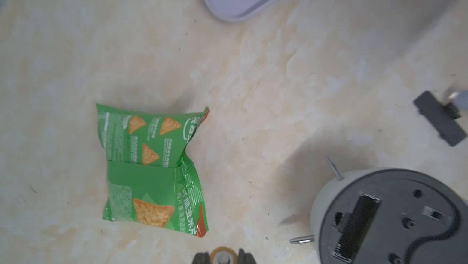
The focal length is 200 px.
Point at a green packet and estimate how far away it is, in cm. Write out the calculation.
Location: (143, 138)
Edge pixels: (150, 164), (152, 114)
Span in the image = √((152 - 150)² + (164 - 114)²) = 50 px
True span ≈ 4.5 cm
Depth = focal length × true span / span in the image = 200 × 4.5 / 50 = 18.0 cm
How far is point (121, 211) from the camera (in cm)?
19.4
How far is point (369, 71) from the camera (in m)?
0.202
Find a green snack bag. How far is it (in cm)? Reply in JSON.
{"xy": [155, 196], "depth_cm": 17.6}
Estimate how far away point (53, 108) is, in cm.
25.0
